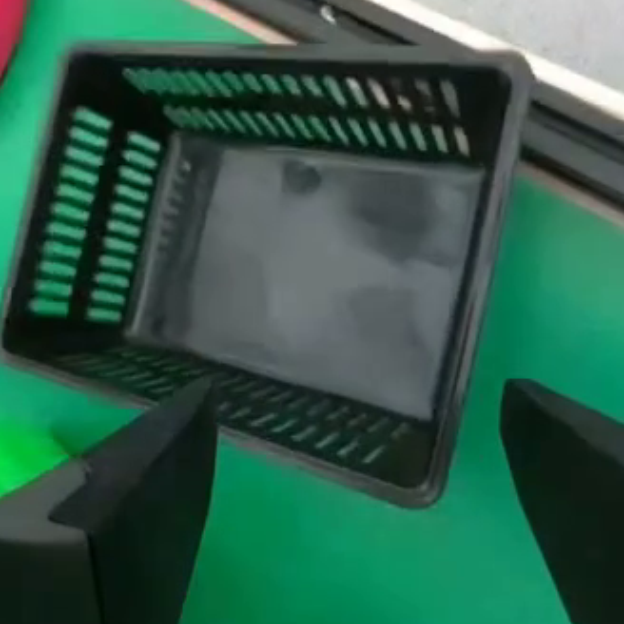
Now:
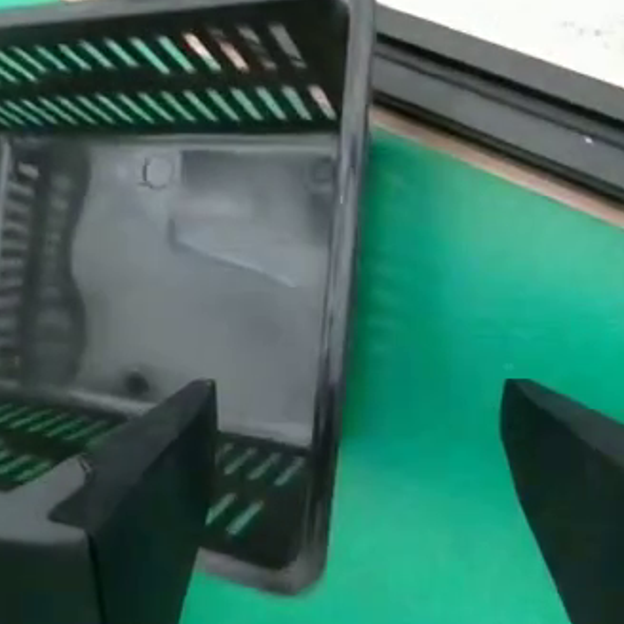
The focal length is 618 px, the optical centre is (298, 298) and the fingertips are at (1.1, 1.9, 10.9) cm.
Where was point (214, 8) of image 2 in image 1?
[400, 65]
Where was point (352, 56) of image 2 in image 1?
[510, 115]
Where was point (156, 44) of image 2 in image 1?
[344, 84]
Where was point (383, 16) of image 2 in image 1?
[534, 86]
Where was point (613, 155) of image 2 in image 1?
out of view
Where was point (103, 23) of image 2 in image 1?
[306, 64]
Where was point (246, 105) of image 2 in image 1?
[397, 137]
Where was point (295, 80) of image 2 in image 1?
[446, 124]
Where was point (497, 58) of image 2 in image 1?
[615, 124]
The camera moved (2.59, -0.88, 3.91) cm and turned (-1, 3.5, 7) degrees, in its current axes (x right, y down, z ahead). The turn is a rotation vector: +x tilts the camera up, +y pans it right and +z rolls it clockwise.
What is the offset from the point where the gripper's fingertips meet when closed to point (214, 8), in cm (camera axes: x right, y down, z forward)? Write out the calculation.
In image 1: (400, 65)
Lens distortion: small
With the camera's turn undone = (400, 65) rotated by (1, -3.5, -7) degrees = (333, 46)
Shift in x = 333 − 214 = 119 px
Pixels from centre = 333 − 298 = 35 px
Depth = (focal length × move right − pixels from centre × move ahead) ÷ shift = (618 × 2.59 − 35 × 3.91) ÷ 119 = (1600.62 − 136.85) ÷ 119 = 1463.77 ÷ 119 = 12.3 cm
Right of the camera = (x − centre x) × depth ÷ focal length = (214 − 298) × 12.3 ÷ 618 = -1.7 cm
Down from the camera = (y − centre y) × depth ÷ focal length = (8 − 298) × 12.3 ÷ 618 = -5.8 cm
Offset = (right, down, depth) − fingertips = (-1.7, -5.8, 12.3) − (1.1, 1.9, 10.9) = (-2.8, -7.7, 1.4) cm
Would the fingertips close on that exact spot? no
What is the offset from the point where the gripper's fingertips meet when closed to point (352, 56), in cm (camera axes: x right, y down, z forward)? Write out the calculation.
In image 1: (510, 115)
Lens distortion: small
With the camera's turn undone = (510, 115) rotated by (1, -3.5, -7) degrees = (446, 85)
Shift in x = 446 − 352 = 94 px
Pixels from centre = 446 − 298 = 148 px
Depth = (focal length × move right − pixels from centre × move ahead) ÷ shift = (618 × 2.59 − 148 × 3.91) ÷ 94 = (1600.62 − 578.68) ÷ 94 = 1021.94 ÷ 94 = 10.9 cm
Right of the camera = (x − centre x) × depth ÷ focal length = (352 − 298) × 10.9 ÷ 618 = 1.0 cm
Down from the camera = (y − centre y) × depth ÷ focal length = (56 − 298) × 10.9 ÷ 618 = -4.3 cm
Offset = (right, down, depth) − fingertips = (1.0, -4.3, 10.9) − (1.1, 1.9, 10.9) = (-0.1, -6.2, 0.0) cm
Would the fingertips close on that exact spot? no
